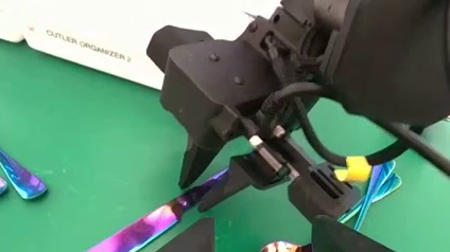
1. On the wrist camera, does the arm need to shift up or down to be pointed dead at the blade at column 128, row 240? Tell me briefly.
Nudge it down.
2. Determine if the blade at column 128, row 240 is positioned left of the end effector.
Yes.
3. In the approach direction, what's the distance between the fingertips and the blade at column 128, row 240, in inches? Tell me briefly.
Around 5.3in forward.
